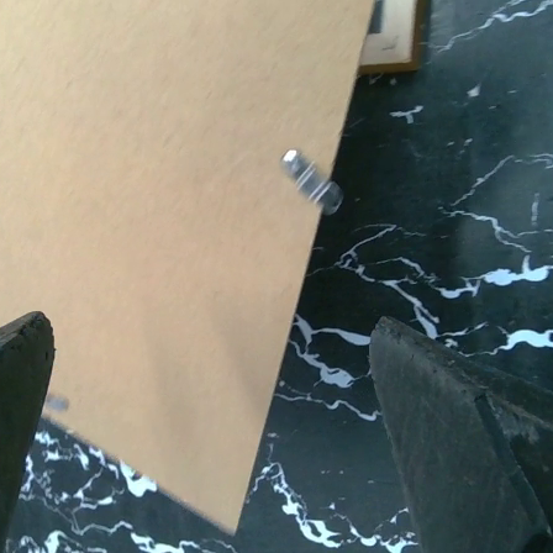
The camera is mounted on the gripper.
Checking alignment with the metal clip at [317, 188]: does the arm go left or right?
right
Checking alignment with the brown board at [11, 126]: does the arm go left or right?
left
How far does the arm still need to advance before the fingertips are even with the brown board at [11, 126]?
3.7 inches
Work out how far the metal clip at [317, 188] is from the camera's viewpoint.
6.1 inches
